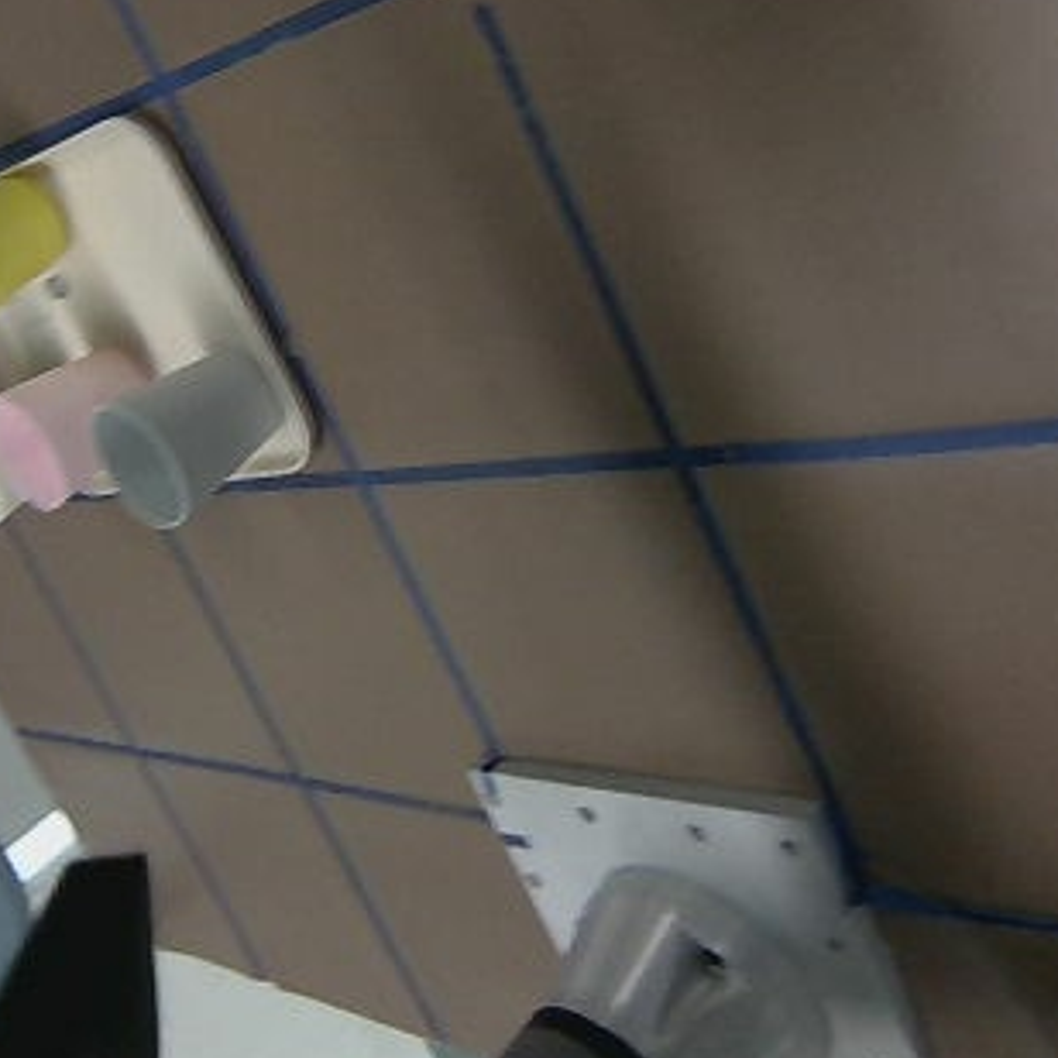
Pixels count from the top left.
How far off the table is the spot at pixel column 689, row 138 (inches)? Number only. 0.0
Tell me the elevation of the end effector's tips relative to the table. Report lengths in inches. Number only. 14.9
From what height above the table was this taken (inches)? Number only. 18.1
